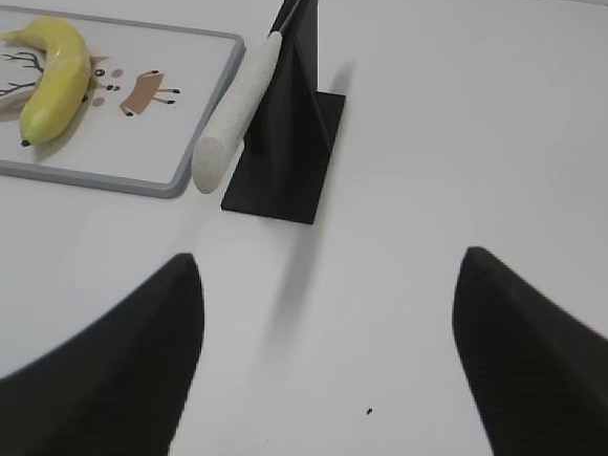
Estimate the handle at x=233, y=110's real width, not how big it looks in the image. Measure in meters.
0.021 m
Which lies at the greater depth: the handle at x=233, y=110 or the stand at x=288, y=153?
the stand
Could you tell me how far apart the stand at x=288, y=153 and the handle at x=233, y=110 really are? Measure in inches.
5.3 in
